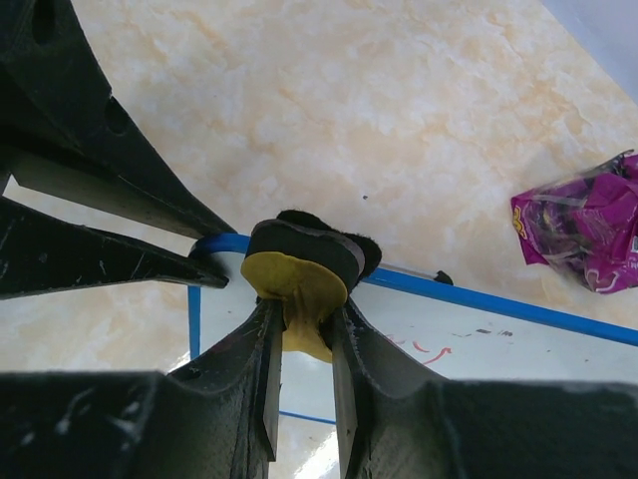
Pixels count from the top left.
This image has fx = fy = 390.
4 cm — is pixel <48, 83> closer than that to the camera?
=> No.
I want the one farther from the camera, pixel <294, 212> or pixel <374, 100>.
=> Pixel <374, 100>.
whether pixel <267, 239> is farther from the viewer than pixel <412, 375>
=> Yes.
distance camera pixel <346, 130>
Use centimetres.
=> ~37.9 cm.
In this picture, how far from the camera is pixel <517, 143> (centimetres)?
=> ~40.8 cm.
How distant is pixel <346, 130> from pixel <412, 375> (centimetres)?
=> ~33.5 cm.
